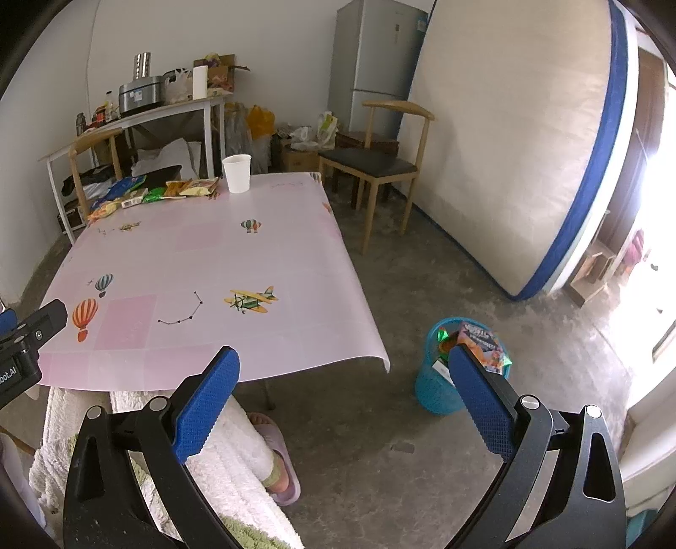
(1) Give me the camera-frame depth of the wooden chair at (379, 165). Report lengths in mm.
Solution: about 1075 mm
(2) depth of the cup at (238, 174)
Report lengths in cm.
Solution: about 53.4 cm
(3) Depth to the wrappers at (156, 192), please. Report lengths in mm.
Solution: about 524 mm
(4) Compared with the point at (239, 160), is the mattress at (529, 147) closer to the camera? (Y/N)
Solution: N
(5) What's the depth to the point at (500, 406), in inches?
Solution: about 2.5 in
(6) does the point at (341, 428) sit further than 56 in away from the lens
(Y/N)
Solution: N
